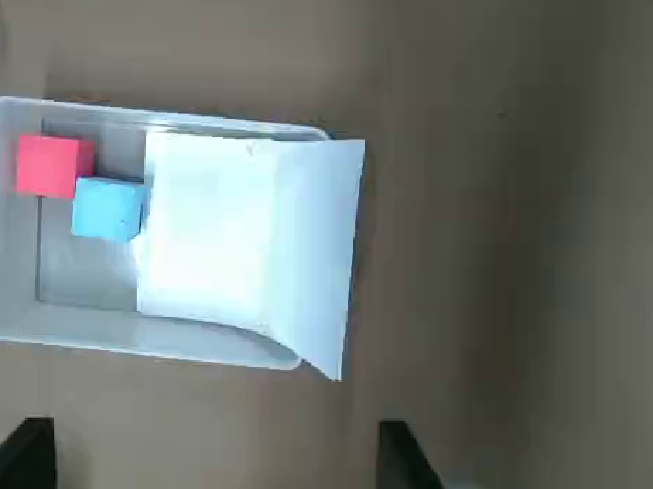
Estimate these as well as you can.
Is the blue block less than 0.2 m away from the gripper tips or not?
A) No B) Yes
A)

